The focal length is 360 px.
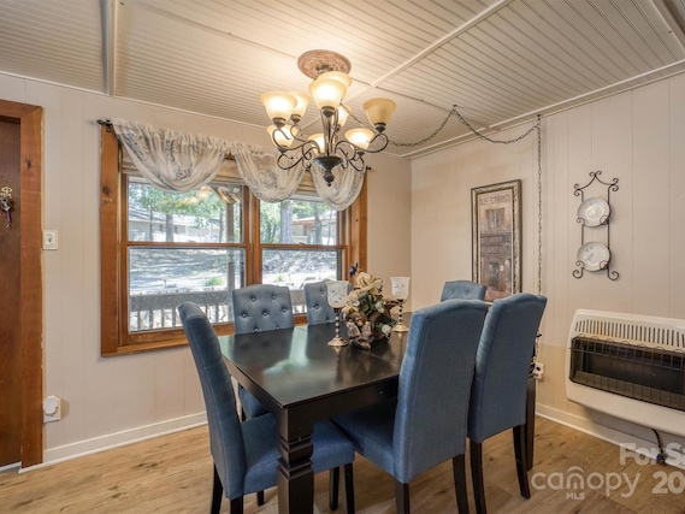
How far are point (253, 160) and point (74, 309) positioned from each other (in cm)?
161

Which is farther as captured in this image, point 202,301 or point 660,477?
point 202,301

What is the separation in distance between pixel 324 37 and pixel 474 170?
2020mm

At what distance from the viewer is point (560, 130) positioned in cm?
269

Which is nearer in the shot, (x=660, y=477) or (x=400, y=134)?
(x=660, y=477)

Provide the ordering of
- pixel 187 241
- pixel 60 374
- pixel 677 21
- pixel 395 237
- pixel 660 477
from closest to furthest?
1. pixel 677 21
2. pixel 660 477
3. pixel 60 374
4. pixel 187 241
5. pixel 395 237

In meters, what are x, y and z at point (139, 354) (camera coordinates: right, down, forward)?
(-1.44, 0.69, 2.64)

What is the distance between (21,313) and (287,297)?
159cm

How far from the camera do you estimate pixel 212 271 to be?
3010 mm

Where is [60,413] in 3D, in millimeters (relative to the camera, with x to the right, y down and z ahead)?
(-1783, 994, 2382)

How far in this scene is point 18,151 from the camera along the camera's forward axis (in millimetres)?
2361

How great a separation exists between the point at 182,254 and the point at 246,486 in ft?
6.45

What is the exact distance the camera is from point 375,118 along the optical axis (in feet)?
6.10

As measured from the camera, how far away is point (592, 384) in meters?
2.32

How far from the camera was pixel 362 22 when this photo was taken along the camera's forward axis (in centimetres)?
172

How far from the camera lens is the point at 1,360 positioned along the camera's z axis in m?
2.34

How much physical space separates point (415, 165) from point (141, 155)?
2656mm

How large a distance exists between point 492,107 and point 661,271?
1566 millimetres

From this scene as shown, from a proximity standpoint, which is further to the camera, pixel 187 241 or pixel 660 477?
pixel 187 241

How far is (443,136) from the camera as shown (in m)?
3.31

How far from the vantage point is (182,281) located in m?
2.89

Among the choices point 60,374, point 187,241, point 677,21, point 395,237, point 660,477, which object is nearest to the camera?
point 677,21

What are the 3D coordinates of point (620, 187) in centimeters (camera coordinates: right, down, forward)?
(188, -47, 235)
